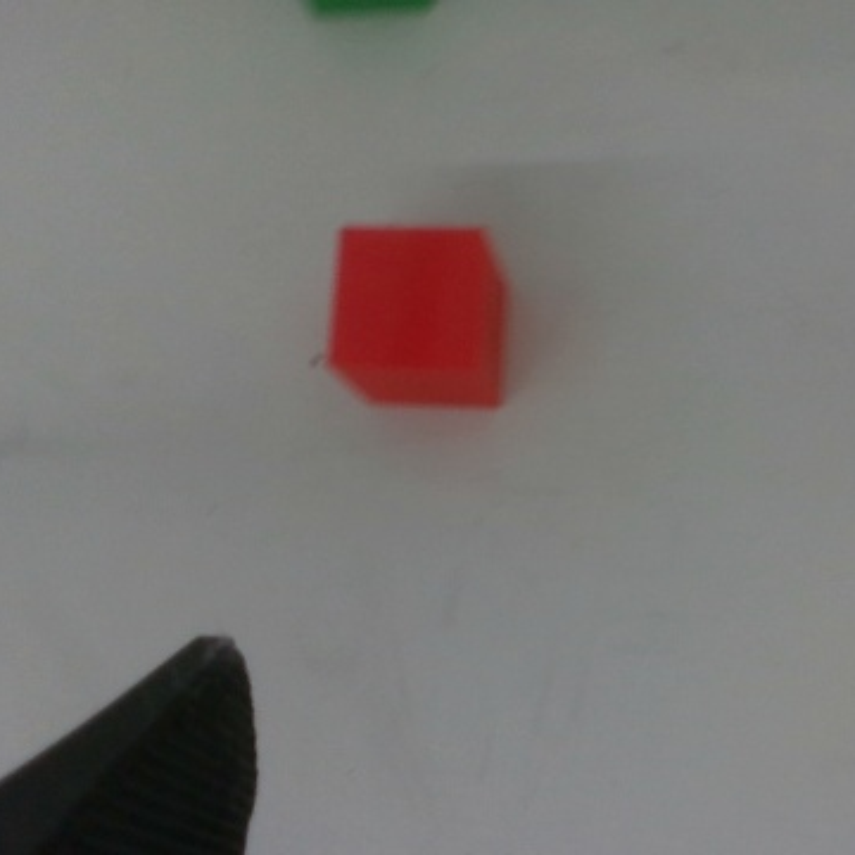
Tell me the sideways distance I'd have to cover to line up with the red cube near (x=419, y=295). left: 3.9 cm
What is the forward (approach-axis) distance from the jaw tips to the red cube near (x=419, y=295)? roughly 23.6 cm
